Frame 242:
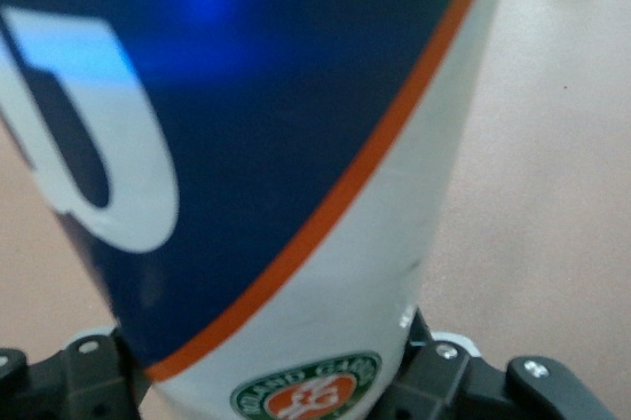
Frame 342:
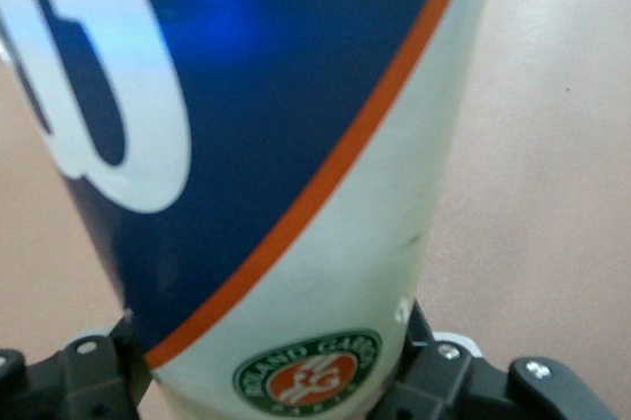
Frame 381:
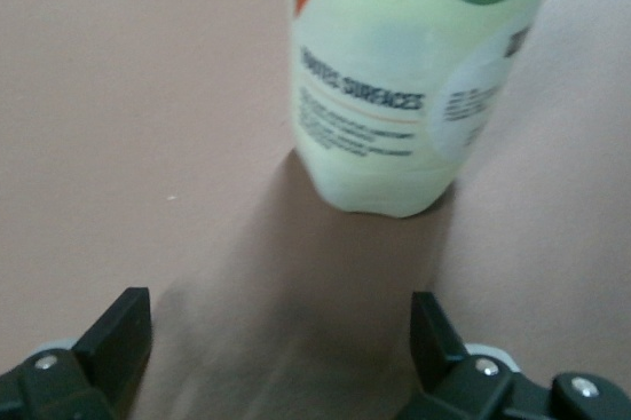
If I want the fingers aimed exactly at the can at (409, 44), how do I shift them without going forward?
The gripper is lined up with the can at (409, 44) once it moves 35 millimetres to the right and 93 millimetres up.

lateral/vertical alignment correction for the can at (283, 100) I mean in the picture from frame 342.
Getting the TCP in line with the can at (283, 100) takes 8 millimetres to the right and 78 millimetres up.

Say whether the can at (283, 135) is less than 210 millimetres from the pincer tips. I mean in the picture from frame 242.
Yes

